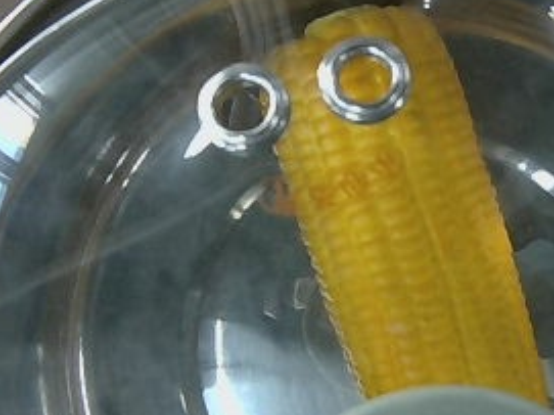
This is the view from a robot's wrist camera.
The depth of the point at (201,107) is 9 inches.
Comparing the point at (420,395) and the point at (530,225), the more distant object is the point at (530,225).
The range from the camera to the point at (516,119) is 10 inches.
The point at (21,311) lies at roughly 8 inches from the camera.
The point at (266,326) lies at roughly 11 inches from the camera.
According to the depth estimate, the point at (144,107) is 8 inches from the camera.
